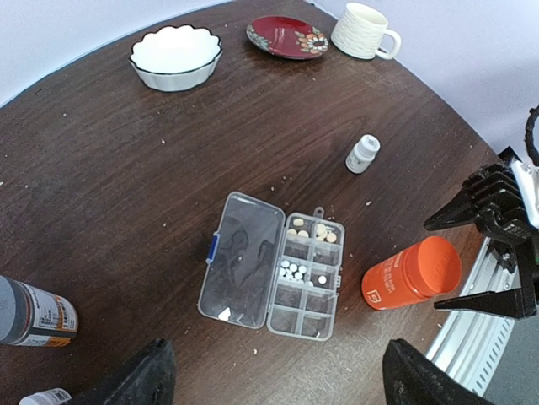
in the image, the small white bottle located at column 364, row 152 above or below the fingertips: Above.
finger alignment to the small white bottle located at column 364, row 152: Right by 10.2 cm, then up by 1.5 cm.
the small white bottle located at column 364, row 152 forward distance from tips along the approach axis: 26.9 cm.
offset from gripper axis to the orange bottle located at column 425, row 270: Right by 11.8 cm, then down by 4.2 cm.
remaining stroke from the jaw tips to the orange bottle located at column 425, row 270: 10.5 cm.
